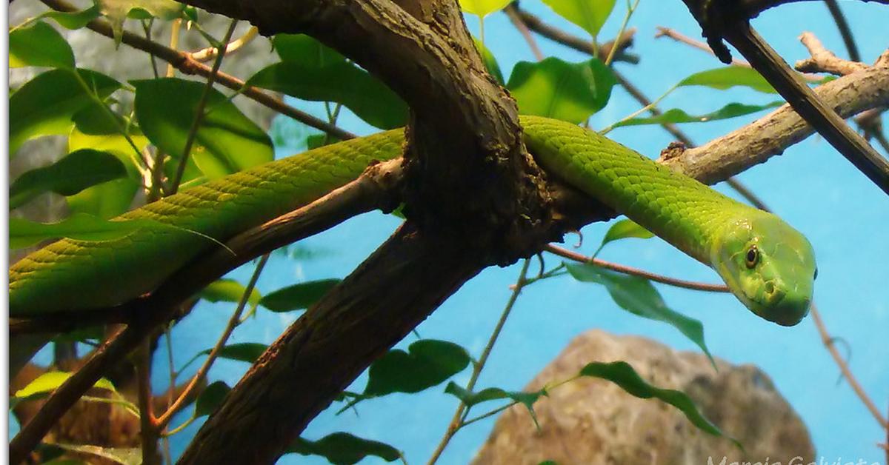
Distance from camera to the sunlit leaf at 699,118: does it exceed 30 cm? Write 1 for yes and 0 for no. 1
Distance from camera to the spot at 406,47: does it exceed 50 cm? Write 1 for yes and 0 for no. 0
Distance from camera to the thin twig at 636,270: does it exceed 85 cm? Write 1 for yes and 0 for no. 0
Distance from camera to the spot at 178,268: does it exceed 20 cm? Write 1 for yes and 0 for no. 1
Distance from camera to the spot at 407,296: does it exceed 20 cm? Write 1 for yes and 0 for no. 1
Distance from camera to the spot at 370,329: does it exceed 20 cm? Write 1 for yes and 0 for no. 1
